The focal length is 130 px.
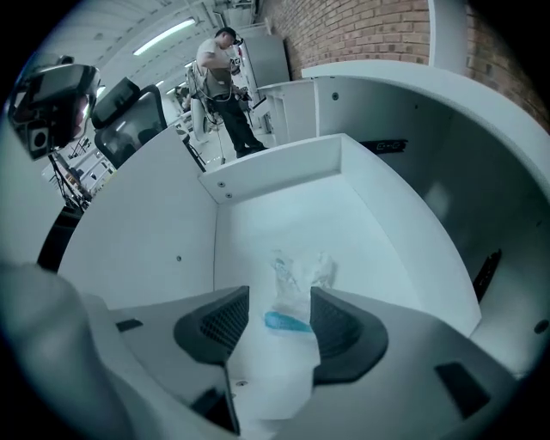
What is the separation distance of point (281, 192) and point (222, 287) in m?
0.204

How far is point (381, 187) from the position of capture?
161 millimetres

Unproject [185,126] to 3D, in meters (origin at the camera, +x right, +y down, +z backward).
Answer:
(-1.981, -2.051, -2.086)

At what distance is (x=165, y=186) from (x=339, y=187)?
0.958ft

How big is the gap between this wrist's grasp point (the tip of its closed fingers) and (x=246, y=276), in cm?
9.3

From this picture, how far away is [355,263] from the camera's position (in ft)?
0.542

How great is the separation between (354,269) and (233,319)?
164 mm

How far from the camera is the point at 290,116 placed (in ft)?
2.077

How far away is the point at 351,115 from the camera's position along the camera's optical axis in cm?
19.4

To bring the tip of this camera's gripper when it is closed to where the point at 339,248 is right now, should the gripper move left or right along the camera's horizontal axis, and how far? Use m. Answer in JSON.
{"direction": "right", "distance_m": 0.099}

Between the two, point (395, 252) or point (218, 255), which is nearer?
point (395, 252)

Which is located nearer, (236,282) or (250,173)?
(236,282)

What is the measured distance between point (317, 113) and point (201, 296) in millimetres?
299

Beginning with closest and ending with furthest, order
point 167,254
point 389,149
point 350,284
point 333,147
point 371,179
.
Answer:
point 167,254
point 350,284
point 371,179
point 333,147
point 389,149

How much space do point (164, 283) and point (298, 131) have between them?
915 millimetres

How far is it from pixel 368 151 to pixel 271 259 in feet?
0.757

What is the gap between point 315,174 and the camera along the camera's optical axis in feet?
0.868

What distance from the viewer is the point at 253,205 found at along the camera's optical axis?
254 mm

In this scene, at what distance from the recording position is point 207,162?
1.853 metres

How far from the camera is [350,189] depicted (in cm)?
23.5

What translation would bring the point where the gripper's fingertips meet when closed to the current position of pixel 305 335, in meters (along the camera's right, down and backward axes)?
(0.042, 0.089, -0.023)

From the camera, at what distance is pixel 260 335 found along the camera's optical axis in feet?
0.455

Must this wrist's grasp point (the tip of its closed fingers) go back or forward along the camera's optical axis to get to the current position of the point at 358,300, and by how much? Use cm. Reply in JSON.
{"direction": "back", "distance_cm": 4.2}

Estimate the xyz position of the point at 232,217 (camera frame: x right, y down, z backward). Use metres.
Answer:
(-0.088, -0.008, -0.248)

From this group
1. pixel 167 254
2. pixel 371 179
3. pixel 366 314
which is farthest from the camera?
pixel 371 179

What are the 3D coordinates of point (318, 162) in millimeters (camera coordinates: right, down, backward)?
(84, -120, -245)

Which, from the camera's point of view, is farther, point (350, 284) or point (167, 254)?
point (350, 284)
